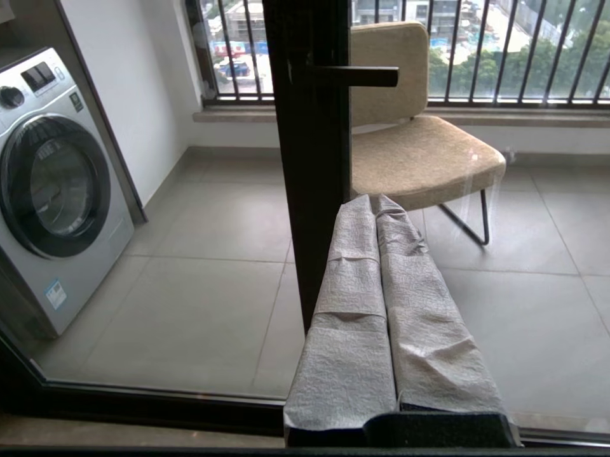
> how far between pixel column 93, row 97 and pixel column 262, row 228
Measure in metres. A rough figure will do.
0.81 metres
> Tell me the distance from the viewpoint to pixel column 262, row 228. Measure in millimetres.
1861 millimetres
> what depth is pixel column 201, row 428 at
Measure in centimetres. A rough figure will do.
117 centimetres
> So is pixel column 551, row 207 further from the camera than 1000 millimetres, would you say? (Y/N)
Y
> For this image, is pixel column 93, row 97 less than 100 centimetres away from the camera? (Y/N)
N
